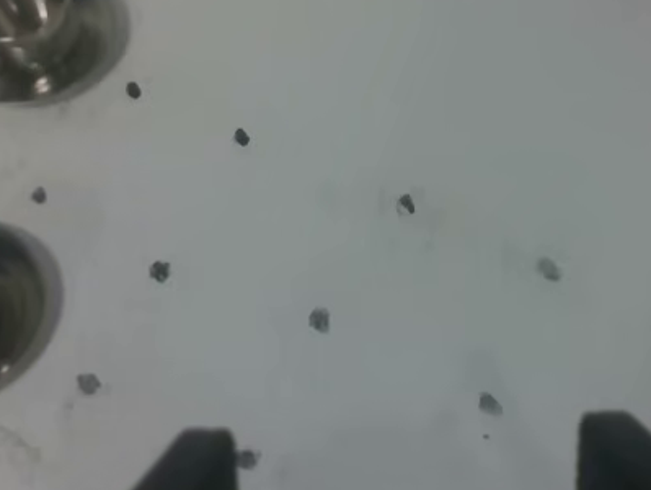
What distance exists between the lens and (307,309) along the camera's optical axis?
0.462 m

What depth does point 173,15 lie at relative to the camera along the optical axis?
548mm

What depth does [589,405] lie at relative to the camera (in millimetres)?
430

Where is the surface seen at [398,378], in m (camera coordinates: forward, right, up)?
(0.443, 0.033, -0.060)

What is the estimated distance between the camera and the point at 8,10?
0.508 metres

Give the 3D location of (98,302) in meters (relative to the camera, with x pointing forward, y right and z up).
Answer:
(0.472, -0.107, -0.027)

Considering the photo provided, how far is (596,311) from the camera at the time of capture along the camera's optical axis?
1.473ft

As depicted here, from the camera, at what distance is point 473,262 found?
0.465 m

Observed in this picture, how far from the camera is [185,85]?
1.725ft

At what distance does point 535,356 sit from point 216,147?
193 mm

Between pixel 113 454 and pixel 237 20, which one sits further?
pixel 237 20

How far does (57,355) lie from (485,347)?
19.6cm

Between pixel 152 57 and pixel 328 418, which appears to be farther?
pixel 152 57

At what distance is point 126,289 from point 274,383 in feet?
0.287

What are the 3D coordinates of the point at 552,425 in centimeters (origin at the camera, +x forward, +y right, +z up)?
(42.7, 9.8, -7.8)

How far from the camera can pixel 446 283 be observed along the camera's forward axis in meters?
0.462

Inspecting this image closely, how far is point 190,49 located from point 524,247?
0.695ft

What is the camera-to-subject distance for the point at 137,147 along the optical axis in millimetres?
510

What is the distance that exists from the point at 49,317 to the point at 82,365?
0.096ft

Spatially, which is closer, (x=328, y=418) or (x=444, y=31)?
(x=328, y=418)

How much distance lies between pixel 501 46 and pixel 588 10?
0.172 feet
